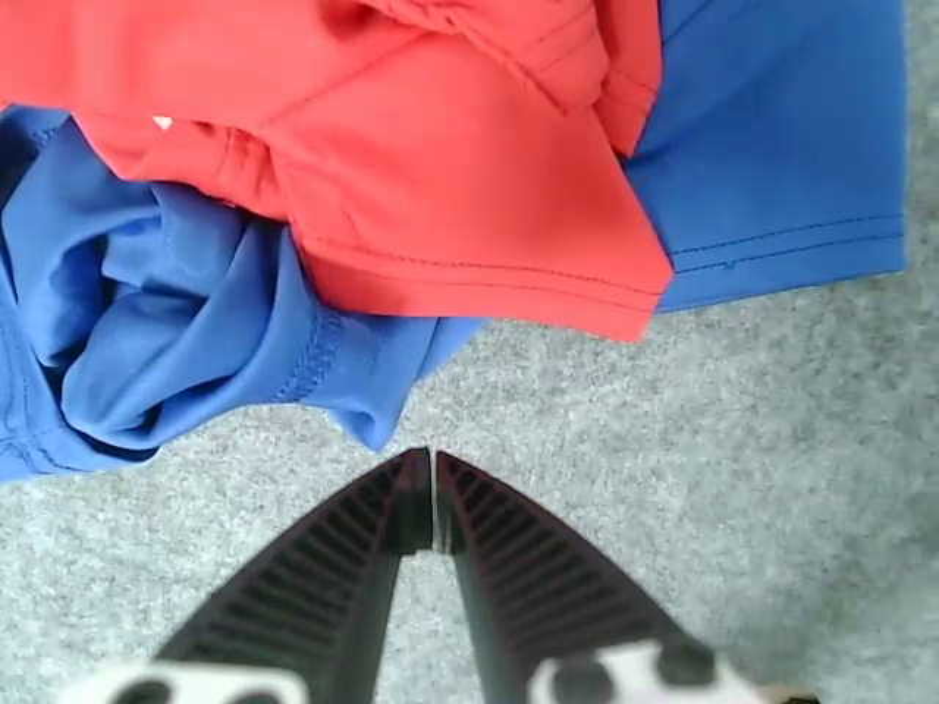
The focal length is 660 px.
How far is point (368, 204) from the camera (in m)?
0.154
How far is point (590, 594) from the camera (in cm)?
8.6
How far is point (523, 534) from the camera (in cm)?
10.0
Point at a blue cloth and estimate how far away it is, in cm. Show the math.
Location: (765, 172)
Edges: (636, 155), (903, 155)
Size in pixels = 903 − 636 = 267 px
Actual size ≈ 7.7 cm
Depth = focal length × actual size ÷ size in pixels = 660 × 7.7 ÷ 267 = 19.0 cm
